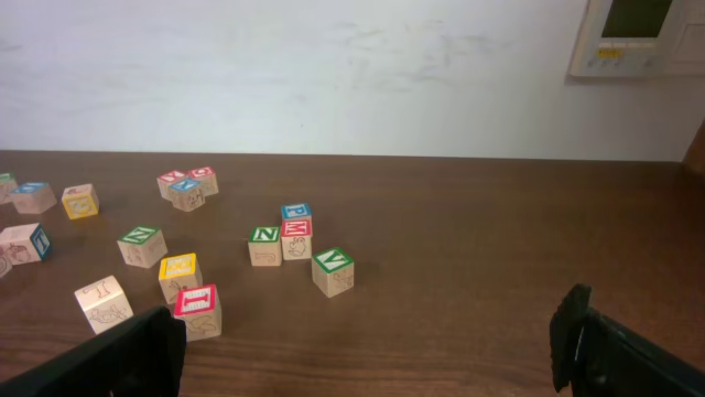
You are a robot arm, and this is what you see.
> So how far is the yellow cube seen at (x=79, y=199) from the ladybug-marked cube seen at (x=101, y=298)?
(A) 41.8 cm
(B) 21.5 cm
(B)
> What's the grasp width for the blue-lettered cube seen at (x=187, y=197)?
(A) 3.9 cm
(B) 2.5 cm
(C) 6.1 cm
(A)
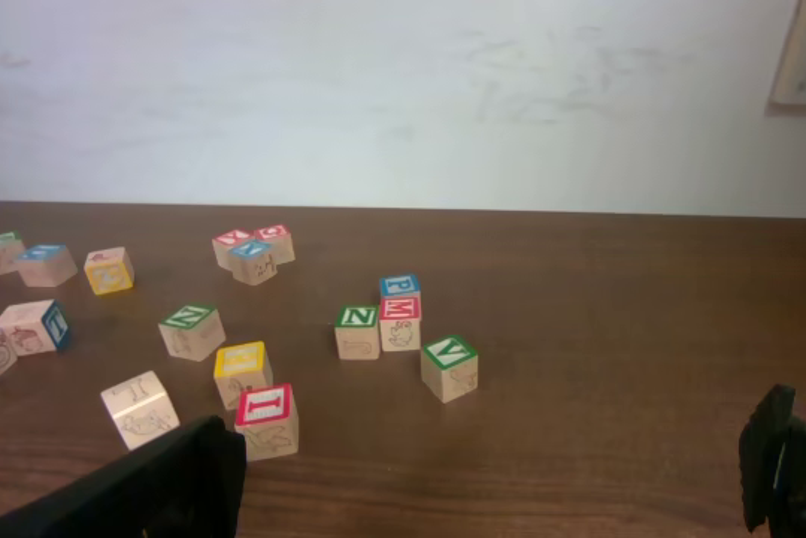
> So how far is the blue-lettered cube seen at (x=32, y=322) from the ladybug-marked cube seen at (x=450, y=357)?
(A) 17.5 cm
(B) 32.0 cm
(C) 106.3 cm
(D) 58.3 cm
(B)
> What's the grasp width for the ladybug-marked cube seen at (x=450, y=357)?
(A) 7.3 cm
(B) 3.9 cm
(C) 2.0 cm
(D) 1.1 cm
(B)
